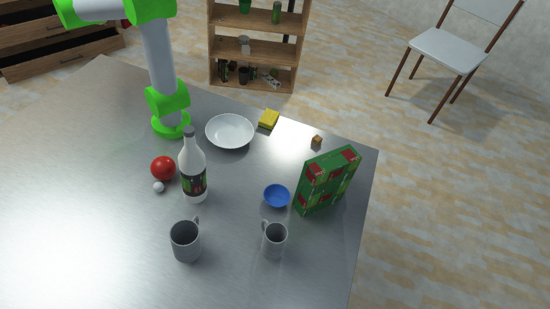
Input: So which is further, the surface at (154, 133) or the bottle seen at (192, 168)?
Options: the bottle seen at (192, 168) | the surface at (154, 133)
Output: the surface at (154, 133)
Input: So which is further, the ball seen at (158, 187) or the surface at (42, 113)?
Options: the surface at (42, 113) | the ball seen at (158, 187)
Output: the surface at (42, 113)
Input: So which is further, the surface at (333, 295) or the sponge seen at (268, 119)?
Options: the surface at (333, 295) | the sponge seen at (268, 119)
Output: the sponge seen at (268, 119)
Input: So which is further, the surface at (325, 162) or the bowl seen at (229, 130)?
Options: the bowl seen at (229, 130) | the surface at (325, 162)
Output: the bowl seen at (229, 130)
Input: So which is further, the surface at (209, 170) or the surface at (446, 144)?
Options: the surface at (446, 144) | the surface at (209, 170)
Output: the surface at (446, 144)
